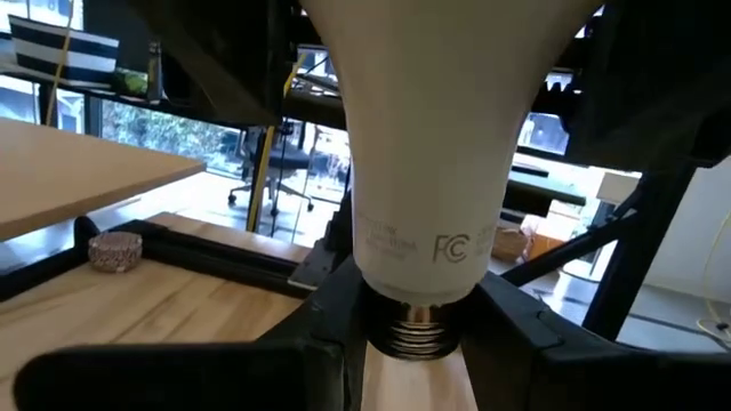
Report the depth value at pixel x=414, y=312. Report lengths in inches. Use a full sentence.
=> Looking through the camera, pixel x=414, y=312 is about 3.2 inches away.
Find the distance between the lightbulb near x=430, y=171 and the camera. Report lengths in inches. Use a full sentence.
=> From where the picture was taken, the lightbulb near x=430, y=171 is about 2.5 inches away.
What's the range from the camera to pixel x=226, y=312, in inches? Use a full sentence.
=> From the lens, pixel x=226, y=312 is about 19.3 inches away.
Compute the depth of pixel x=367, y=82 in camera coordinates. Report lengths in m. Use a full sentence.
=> The camera sees pixel x=367, y=82 at a depth of 0.060 metres.
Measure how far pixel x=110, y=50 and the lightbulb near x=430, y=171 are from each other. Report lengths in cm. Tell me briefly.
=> Straight-line distance, pixel x=110, y=50 to the lightbulb near x=430, y=171: 256.8 centimetres.
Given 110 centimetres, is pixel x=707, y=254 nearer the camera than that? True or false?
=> False
